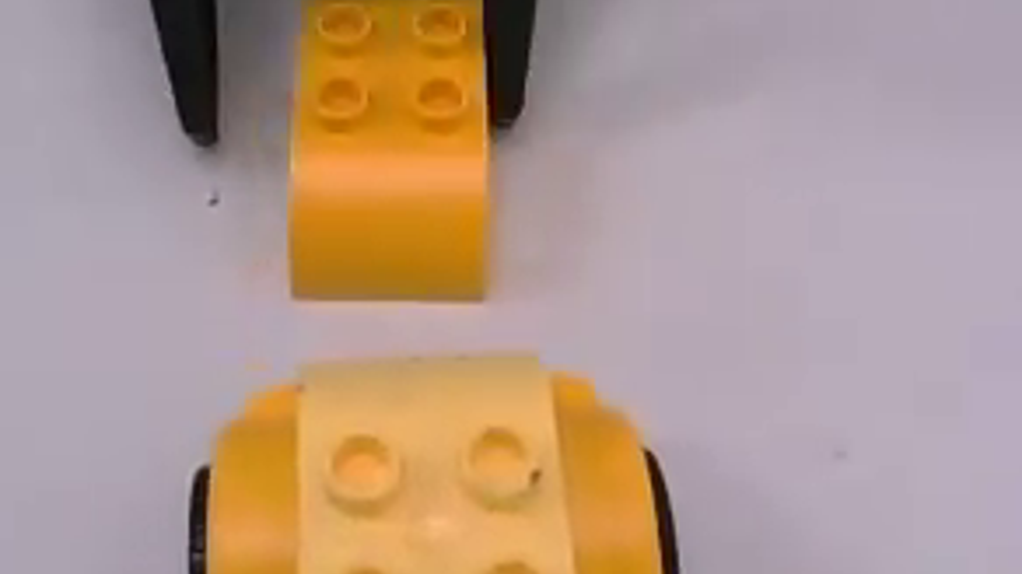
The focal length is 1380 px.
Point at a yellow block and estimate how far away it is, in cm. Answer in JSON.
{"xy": [390, 99], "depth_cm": 22.2}
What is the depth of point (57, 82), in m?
0.253
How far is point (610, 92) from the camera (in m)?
0.249
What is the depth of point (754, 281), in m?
0.223
